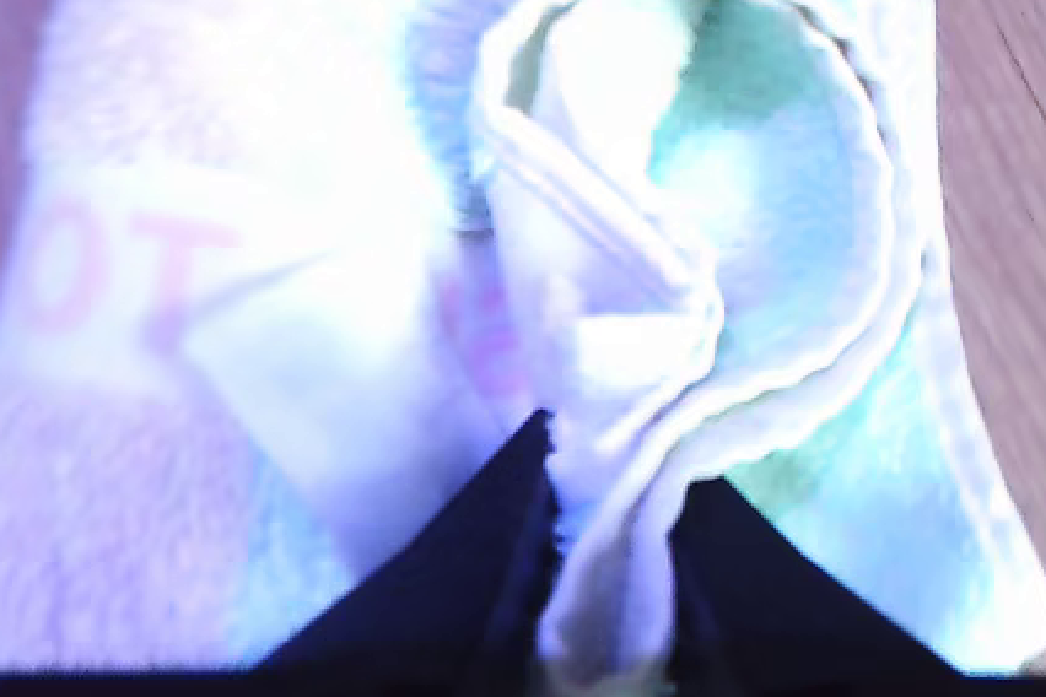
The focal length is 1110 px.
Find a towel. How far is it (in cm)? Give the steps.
Position in the image: (428, 141)
Endpoints: (23, 214), (948, 287)
Span in pixels = √((948 − 23)² + (287 − 214)²) = 928 px
Physical span ≈ 11.5 cm
Distance from the camera = focal length × physical span / span in pixels = 1110 × 11.5 / 928 = 13.8 cm
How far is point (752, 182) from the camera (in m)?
0.141
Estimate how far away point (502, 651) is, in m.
0.091
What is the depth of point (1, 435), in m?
0.125
